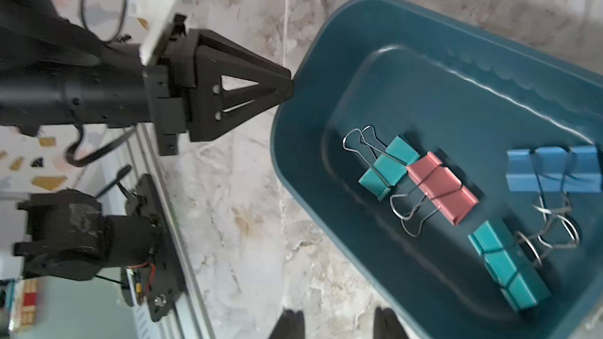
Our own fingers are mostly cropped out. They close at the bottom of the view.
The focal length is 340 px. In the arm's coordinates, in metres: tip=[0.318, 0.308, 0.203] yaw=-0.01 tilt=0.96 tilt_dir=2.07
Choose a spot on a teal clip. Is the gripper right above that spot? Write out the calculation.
Teal clip: at (519, 280)
Where the gripper would land: (490, 286)
Gap right in the image: about 0.022 m
Gap up in the image: about 0.005 m
Image right, in the arm's axes = (cos(yaw), sin(yaw)) = (cos(-0.01), sin(-0.01)) = (1.000, -0.010)
Image up, in the arm's axes = (-sin(yaw), cos(yaw)) = (0.010, 1.000)
Move = gap right * image right + gap up * image up = 0.022 * (1.000, -0.010) + 0.005 * (0.010, 1.000) = (0.022, 0.005) m
Goal = tip + move = (0.318, 0.308) + (0.022, 0.005) = (0.340, 0.313) m
Distance to move = sqrt(0.022^2 + 0.005^2) = 0.023 m
Lined up (within 0.02 m)? 0.023 >= 0.02, so no
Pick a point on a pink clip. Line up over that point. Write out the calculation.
Pink clip: at (432, 175)
Where the gripper would land: (490, 286)
Gap right in the image: about -0.030 m
Gap up in the image: about 0.073 m
Image right, in the arm's axes = (cos(yaw), sin(yaw)) = (cos(-0.01), sin(-0.01)) = (1.000, -0.010)
Image up, in the arm's axes = (-sin(yaw), cos(yaw)) = (0.010, 1.000)
Move = gap right * image right + gap up * image up = -0.030 * (1.000, -0.010) + 0.073 * (0.010, 1.000) = (-0.029, 0.073) m
Goal = tip + move = (0.318, 0.308) + (-0.029, 0.073) = (0.289, 0.381) m
Distance to move = sqrt((-0.029)^2 + 0.073^2) = 0.079 m
Lined up to begin with (within 0.02 m)? 0.079 >= 0.02, so no
